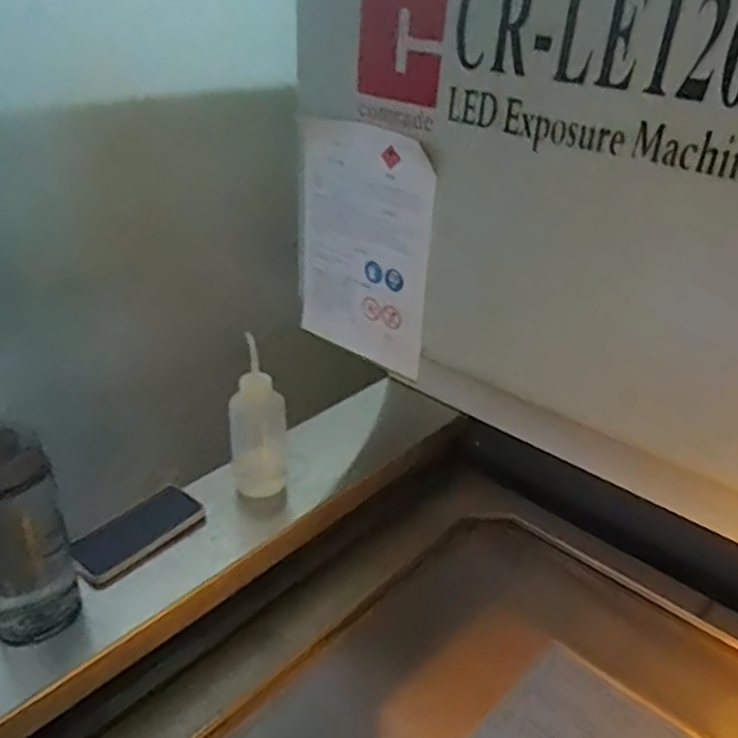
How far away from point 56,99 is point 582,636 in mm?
1101

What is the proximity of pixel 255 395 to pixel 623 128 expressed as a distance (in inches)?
20.32

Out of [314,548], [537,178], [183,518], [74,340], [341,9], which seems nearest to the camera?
[537,178]

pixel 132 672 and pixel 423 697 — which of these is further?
pixel 423 697

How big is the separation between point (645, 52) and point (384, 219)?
1.075ft

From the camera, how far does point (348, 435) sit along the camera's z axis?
1121 mm

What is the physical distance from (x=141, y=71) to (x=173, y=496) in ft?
2.391

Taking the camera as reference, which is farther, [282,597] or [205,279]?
[205,279]

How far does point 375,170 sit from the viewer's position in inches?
29.84

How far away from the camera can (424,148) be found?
715mm

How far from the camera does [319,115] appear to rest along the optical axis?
787mm

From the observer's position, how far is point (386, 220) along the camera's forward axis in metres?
0.785

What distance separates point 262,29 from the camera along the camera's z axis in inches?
49.38

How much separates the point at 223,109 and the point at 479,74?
732 millimetres

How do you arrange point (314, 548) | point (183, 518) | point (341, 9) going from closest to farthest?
point (341, 9), point (183, 518), point (314, 548)

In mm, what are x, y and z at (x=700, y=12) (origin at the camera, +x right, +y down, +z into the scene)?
(249, -268, 508)

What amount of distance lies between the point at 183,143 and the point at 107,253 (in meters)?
0.239

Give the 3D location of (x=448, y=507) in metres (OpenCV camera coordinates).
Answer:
(0.120, 0.208, 1.019)

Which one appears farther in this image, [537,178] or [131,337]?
[131,337]

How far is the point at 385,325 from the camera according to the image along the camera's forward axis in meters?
0.852

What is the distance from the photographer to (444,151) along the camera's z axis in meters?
0.698

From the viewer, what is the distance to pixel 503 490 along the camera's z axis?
1.094 metres

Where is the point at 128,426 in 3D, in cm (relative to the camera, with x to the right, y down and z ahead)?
(-51.2, 12.1, 143.7)
